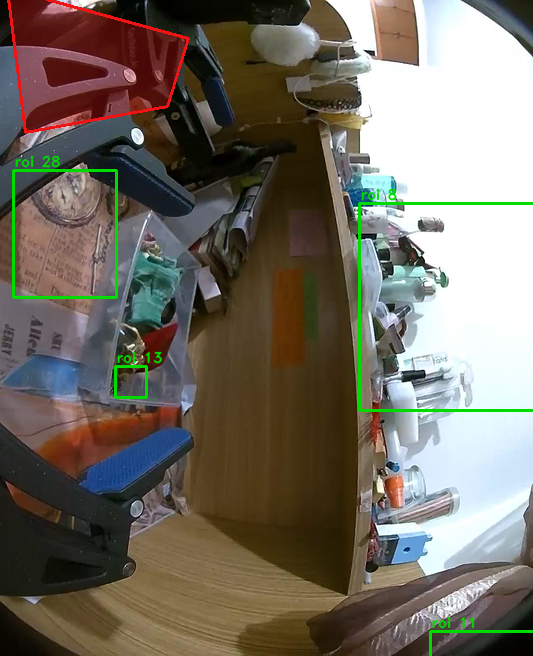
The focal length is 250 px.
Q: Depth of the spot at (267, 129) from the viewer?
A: 43.4 centimetres
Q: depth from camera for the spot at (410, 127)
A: 63.8 centimetres
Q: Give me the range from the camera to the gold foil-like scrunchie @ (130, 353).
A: 27.7 centimetres
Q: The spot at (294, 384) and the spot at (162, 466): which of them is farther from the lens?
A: The spot at (294, 384)
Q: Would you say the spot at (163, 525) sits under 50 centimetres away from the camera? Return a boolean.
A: True
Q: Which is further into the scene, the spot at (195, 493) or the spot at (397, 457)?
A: The spot at (195, 493)
